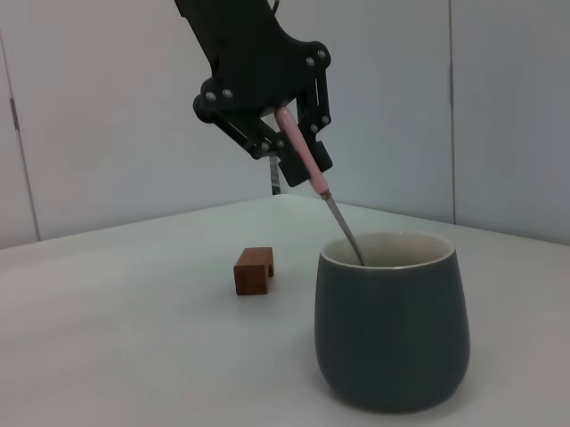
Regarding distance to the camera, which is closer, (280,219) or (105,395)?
(105,395)

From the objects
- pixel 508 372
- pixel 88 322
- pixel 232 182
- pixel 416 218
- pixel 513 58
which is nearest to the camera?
pixel 508 372

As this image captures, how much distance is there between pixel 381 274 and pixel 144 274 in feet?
1.261

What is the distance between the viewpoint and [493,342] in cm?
39.0

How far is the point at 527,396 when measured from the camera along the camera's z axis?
32.1cm

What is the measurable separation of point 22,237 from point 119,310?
0.393m

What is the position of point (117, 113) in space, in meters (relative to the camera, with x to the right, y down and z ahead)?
(-0.273, -0.159, 0.853)

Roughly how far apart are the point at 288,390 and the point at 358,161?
546 millimetres

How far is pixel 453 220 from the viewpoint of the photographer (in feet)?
2.356

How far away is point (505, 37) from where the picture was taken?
59.7cm

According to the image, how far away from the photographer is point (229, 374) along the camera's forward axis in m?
0.371

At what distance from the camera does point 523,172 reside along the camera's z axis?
61.7cm

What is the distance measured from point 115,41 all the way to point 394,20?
42.2 centimetres

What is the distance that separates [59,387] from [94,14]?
2.043ft

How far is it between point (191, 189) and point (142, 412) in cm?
63.1

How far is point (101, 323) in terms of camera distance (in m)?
0.478

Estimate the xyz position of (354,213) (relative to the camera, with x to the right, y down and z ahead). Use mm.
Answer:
(98, -1, 826)

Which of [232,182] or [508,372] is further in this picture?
[232,182]

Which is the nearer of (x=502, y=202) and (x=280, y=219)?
(x=502, y=202)

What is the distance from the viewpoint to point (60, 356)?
0.421 metres

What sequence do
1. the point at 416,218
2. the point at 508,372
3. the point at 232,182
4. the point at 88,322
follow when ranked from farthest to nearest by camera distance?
the point at 232,182
the point at 416,218
the point at 88,322
the point at 508,372

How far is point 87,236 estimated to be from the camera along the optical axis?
80.9 centimetres

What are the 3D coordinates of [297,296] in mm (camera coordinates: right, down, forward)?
(6, 77, 504)
